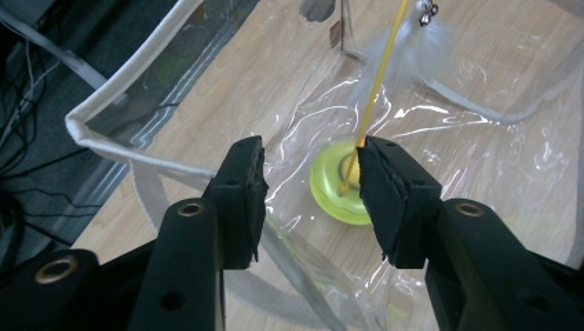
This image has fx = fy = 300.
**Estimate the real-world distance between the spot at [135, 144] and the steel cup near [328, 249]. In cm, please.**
I don't see any steel cup in this image.

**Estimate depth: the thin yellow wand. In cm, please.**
roughly 34.5 centimeters

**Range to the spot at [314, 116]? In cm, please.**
roughly 35.5 centimeters

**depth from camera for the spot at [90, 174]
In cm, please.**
roughly 121.2 centimeters

